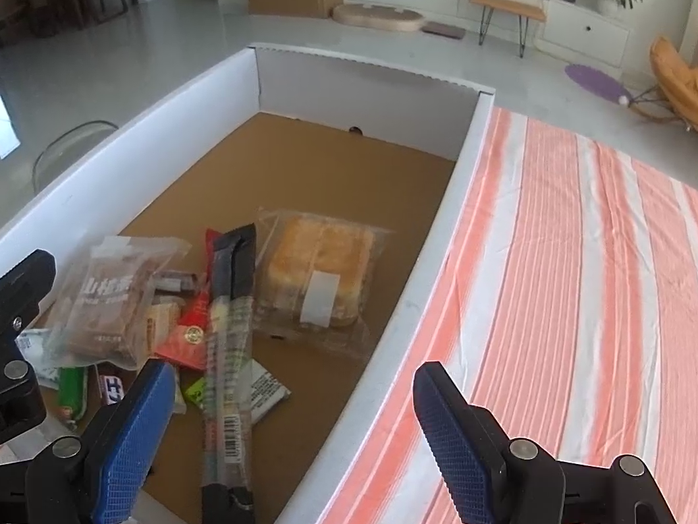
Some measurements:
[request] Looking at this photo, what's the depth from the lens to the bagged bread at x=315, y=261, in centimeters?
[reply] 29.1 cm
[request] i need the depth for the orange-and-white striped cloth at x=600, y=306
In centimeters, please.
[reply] 28.9 cm
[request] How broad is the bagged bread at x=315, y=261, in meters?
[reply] 0.080 m
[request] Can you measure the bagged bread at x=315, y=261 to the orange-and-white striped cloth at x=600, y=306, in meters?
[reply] 0.268 m
